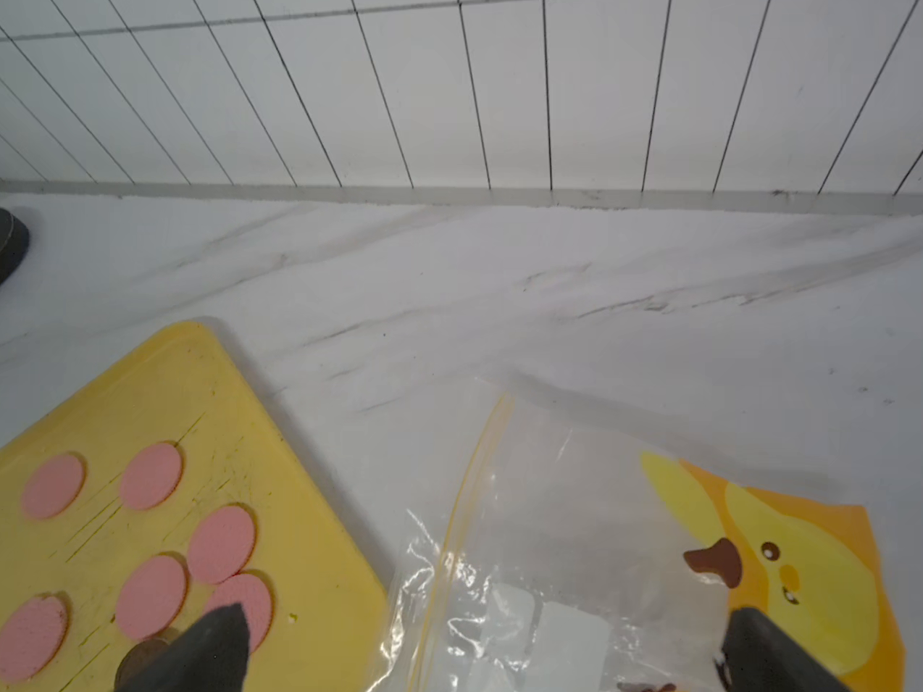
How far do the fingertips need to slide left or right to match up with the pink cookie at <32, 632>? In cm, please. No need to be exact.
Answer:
27 left
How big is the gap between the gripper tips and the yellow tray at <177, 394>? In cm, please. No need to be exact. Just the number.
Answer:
36
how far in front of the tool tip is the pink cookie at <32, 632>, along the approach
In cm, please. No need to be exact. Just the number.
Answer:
13
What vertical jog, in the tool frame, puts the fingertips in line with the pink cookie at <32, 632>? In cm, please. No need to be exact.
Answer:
18 down
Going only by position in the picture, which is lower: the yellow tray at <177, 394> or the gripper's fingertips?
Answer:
the gripper's fingertips
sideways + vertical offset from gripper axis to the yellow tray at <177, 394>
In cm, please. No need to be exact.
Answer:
23 left, 10 down
